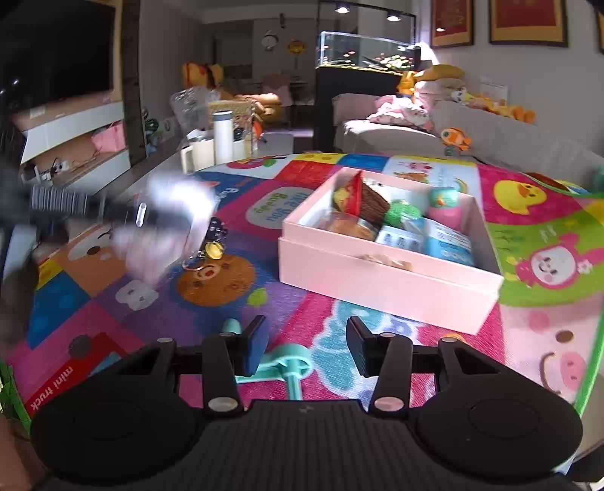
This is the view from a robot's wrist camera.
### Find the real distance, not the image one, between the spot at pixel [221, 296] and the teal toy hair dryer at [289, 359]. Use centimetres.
11.1

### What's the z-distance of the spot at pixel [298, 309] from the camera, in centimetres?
24.7

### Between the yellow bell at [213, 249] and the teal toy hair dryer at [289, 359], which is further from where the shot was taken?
yellow bell

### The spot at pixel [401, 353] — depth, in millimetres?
80

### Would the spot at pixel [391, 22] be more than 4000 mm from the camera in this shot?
No

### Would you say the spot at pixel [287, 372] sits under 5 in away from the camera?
No

